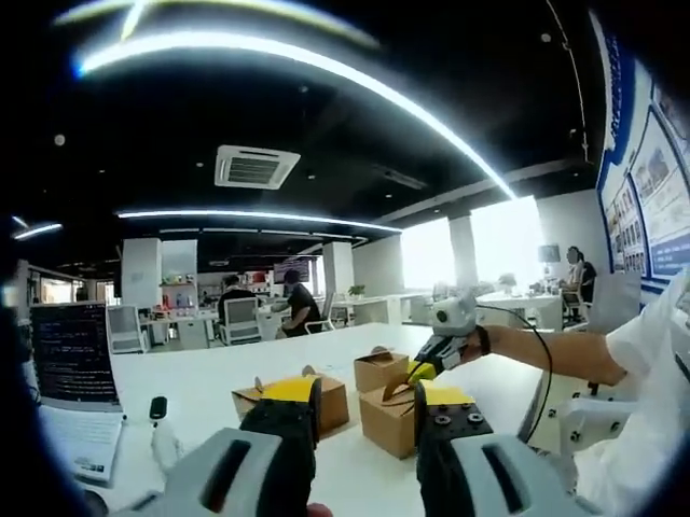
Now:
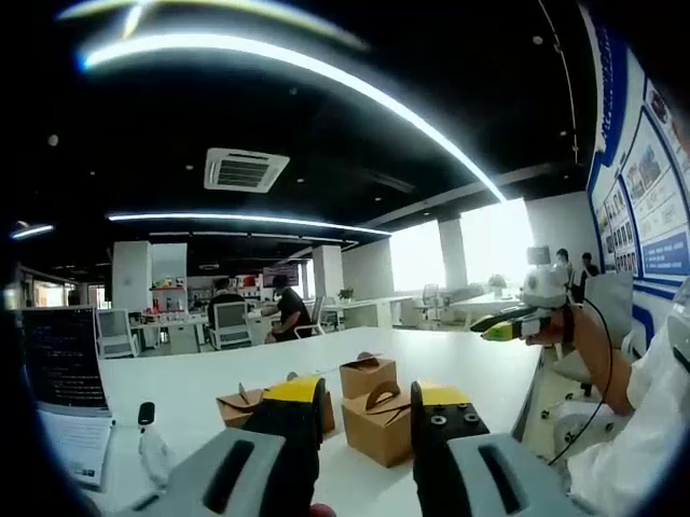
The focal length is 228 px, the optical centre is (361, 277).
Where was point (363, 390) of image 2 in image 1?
[377, 384]
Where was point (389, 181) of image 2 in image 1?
[400, 178]
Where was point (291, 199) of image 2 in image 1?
[302, 196]
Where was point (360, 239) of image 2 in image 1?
[370, 236]
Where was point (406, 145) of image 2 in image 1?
[417, 143]
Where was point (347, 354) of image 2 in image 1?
[360, 349]
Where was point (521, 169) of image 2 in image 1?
[531, 167]
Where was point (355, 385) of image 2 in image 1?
[369, 378]
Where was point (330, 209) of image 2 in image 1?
[341, 206]
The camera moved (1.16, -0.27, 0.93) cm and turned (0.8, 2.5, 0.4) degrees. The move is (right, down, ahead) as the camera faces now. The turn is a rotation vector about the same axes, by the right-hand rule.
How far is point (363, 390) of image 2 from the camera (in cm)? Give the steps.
Match in image 1: (377, 384)
Lens distortion: too large to triangulate
Depth ≈ 45.5 cm
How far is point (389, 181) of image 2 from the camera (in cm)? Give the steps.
Match in image 1: (400, 178)
Lens distortion: too large to triangulate
Depth ≈ 353.3 cm
